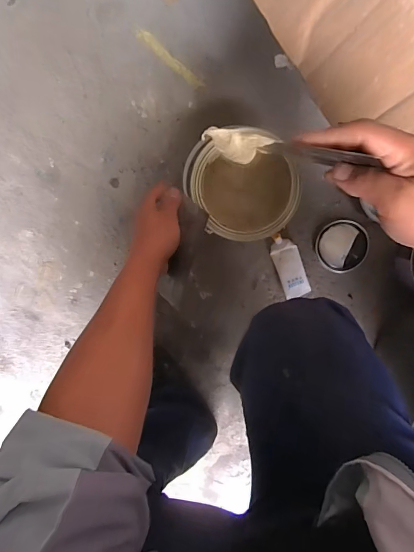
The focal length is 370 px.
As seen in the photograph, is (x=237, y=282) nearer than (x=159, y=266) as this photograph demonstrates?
No

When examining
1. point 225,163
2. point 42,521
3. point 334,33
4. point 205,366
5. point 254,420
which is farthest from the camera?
point 205,366

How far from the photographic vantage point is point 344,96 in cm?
39.8

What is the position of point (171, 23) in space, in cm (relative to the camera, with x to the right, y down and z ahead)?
(-6.1, -43.8, 64.7)

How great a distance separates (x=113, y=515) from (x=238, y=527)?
279 millimetres

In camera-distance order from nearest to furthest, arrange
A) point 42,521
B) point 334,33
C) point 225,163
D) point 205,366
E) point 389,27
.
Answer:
1. point 42,521
2. point 389,27
3. point 334,33
4. point 225,163
5. point 205,366

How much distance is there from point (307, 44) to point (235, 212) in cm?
29.8

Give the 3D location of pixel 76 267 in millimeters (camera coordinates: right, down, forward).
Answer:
(-254, -17, 727)

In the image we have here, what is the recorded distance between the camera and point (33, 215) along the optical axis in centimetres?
71.3

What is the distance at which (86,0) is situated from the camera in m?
0.654

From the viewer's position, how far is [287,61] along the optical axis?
42.8cm

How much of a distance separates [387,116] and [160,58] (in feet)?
1.466

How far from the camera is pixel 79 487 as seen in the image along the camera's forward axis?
0.253 m

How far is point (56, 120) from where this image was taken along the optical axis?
685 millimetres

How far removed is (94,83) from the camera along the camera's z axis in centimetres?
67.8

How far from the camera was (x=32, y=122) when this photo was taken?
2.253 feet

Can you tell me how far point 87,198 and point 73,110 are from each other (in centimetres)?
16.0

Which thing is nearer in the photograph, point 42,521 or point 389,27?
point 42,521

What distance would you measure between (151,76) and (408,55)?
463 millimetres

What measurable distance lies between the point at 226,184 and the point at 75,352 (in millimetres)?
411

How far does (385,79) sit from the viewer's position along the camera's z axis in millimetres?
362

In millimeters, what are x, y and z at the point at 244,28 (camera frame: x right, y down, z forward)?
(62, -415, 626)
